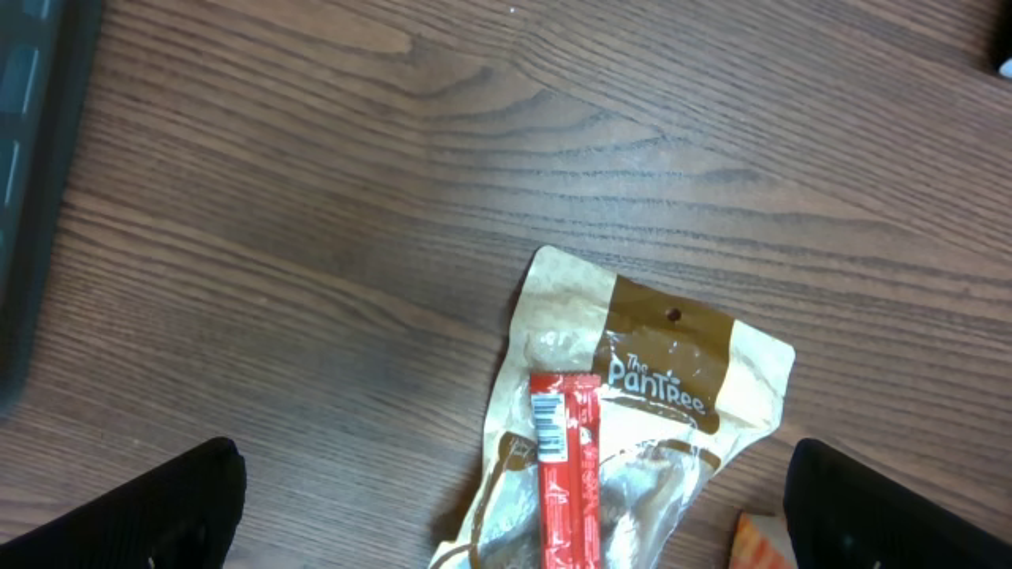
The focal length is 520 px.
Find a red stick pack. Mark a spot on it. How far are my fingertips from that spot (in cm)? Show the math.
Where the fingertips would meet: pixel (502, 468), depth: about 9.5 cm
Red stick pack: pixel (563, 392), depth: about 24.4 cm
Ahead = object depth - fingertip depth = 24.4 - 9.5 = 14.9 cm
Right of the fingertips: about 2.7 cm
Down from the fingertips: about 1.7 cm
Total distance = sqrt(ahead^2 + right^2 + down^2) = sqrt(14.9^2 + 2.7^2 + 1.7^2) = 15.2 cm
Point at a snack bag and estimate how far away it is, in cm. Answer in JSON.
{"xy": [690, 369], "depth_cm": 25.7}
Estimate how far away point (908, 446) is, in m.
0.294
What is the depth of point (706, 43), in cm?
25.2
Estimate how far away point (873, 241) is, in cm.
27.3
